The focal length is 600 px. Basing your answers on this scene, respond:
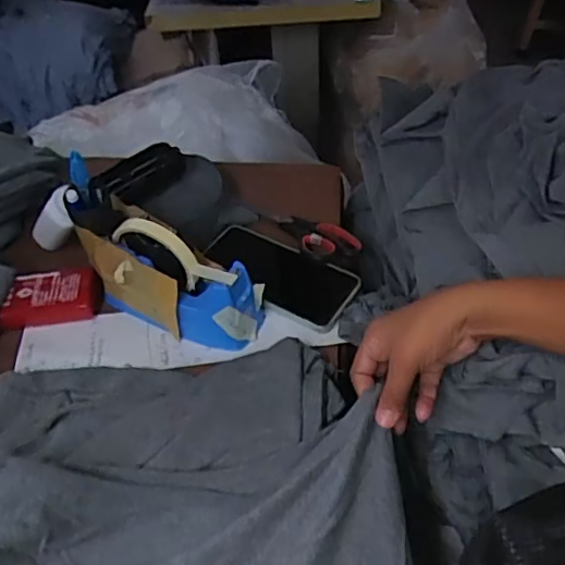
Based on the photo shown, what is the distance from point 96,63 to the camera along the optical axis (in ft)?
5.827

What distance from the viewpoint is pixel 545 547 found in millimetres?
334

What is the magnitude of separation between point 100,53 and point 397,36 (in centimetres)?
92.8

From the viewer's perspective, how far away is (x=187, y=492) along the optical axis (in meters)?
0.457

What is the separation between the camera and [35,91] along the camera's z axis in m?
1.746

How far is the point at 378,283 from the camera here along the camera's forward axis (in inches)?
27.00

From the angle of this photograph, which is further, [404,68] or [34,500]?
[404,68]

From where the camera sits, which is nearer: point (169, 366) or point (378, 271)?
point (169, 366)

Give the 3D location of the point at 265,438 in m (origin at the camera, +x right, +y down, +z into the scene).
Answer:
(-0.014, 0.125, 0.485)

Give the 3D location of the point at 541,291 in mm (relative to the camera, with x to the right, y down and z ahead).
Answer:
(183, 6, 427)

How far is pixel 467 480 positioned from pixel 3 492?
38.4 cm

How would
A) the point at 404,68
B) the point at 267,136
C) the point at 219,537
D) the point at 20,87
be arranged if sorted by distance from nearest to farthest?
the point at 219,537 < the point at 267,136 < the point at 404,68 < the point at 20,87

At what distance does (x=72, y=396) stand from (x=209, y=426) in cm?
12.8

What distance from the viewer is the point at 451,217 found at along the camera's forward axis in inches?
25.60

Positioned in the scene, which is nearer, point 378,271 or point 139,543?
point 139,543

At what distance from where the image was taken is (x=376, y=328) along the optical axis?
0.495 meters

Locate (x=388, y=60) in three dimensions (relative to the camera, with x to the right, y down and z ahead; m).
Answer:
(0.230, -0.483, 1.314)

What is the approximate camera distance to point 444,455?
1.828 ft

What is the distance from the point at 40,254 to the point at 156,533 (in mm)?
368

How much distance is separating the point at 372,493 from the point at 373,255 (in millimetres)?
325

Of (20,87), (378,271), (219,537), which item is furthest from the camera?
(20,87)

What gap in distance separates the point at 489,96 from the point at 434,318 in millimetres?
369

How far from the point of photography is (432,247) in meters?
0.602
